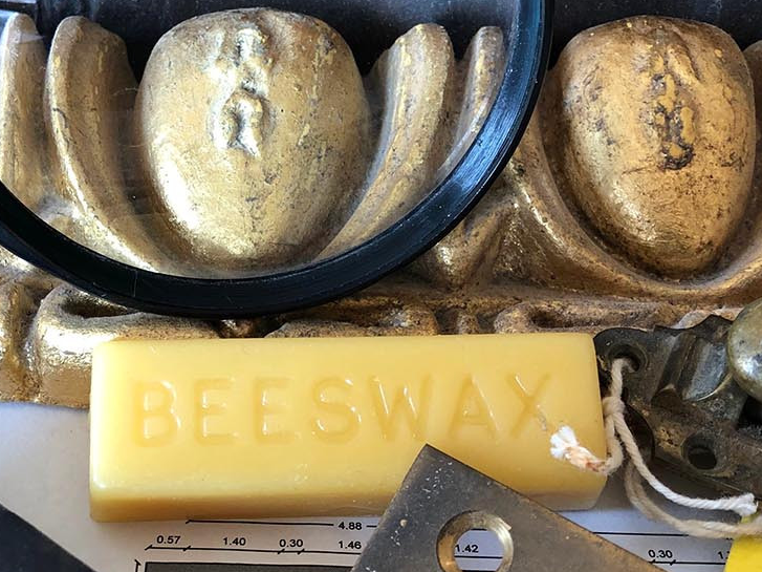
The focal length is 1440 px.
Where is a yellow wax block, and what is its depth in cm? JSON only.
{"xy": [330, 419], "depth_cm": 21.6}
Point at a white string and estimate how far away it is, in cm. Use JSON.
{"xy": [648, 480], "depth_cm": 21.6}
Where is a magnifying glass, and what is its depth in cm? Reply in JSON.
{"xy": [205, 19], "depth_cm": 24.2}
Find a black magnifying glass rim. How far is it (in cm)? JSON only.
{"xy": [308, 275], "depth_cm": 22.1}
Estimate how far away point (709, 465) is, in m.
0.216
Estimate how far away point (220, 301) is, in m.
0.221
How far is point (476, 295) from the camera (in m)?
0.240
